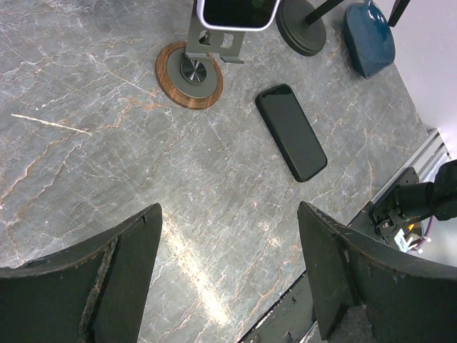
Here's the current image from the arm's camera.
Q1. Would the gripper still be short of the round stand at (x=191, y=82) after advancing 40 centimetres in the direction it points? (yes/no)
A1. no

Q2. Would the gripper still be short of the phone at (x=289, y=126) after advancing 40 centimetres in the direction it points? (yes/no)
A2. no

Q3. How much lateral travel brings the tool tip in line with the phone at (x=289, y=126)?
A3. 8.9 centimetres to the right

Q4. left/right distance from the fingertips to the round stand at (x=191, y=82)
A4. 5.1 centimetres to the left

